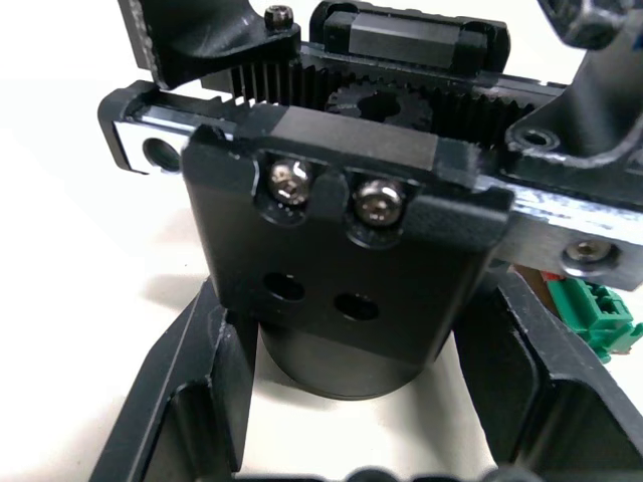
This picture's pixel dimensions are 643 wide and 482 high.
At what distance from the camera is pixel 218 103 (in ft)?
0.22

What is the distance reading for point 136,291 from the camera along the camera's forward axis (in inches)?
4.06

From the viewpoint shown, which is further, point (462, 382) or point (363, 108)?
point (462, 382)

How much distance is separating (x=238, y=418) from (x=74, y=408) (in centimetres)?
4.2

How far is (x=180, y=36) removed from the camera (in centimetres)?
6.2

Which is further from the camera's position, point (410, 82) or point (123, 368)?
point (123, 368)

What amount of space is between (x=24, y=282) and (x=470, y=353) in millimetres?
111

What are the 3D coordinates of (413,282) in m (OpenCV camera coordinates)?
(0.012, 0.006, 0.052)

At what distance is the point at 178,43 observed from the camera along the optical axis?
0.202 ft

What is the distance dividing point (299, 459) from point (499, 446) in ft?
0.13

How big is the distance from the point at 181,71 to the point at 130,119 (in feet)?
0.04

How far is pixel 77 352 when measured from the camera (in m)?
0.09

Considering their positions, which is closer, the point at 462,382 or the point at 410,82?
the point at 410,82

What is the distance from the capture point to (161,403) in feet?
0.19

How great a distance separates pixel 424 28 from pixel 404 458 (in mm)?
84

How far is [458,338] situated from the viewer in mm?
80

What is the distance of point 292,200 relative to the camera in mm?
52

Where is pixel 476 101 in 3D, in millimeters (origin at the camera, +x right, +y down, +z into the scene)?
(25, -23, 64)

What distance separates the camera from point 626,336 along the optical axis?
8.8 cm

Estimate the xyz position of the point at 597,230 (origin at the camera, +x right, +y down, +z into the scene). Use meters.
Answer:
(0.037, -0.001, 0.052)
